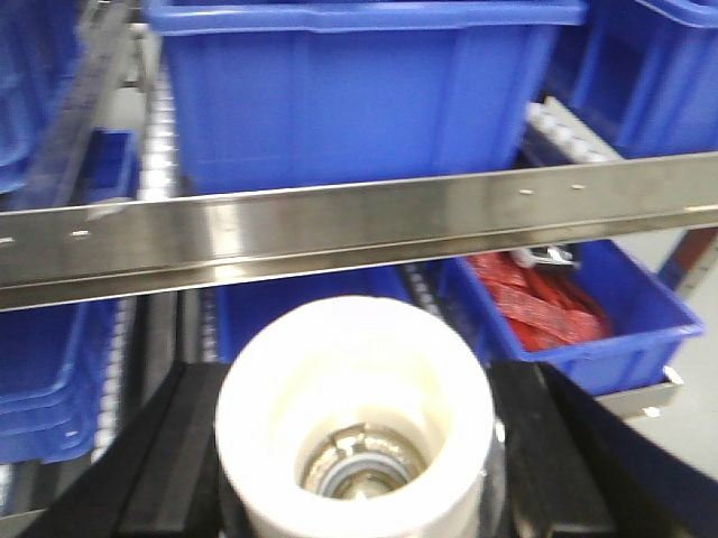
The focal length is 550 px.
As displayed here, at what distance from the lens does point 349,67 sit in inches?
17.77

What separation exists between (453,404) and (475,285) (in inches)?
36.54

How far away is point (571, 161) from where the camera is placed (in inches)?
27.04

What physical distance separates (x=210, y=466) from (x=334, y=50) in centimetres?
40.2

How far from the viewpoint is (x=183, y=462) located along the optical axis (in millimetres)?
85

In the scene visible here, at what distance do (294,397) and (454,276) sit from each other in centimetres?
98.1

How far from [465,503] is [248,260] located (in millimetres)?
461

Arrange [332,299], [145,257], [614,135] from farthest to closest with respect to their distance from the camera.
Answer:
[614,135], [145,257], [332,299]

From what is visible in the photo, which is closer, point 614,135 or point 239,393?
point 239,393

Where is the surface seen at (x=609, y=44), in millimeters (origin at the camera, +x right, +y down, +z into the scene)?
(292, -243, 655)

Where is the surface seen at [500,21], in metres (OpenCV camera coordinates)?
(0.116, -0.189, 0.459)

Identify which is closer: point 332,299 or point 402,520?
point 402,520

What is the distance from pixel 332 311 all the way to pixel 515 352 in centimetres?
85.5

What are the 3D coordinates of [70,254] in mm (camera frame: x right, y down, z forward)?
(-253, 3, 489)

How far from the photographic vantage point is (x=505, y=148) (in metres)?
0.566

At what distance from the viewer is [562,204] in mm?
597

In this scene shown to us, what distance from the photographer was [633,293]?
1100 mm

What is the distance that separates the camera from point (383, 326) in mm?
110

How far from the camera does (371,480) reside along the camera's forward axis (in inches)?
4.04

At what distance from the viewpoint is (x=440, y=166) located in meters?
0.553

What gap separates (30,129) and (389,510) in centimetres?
61.6

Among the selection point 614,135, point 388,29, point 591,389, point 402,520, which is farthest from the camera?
point 591,389

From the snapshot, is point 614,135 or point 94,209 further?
point 614,135
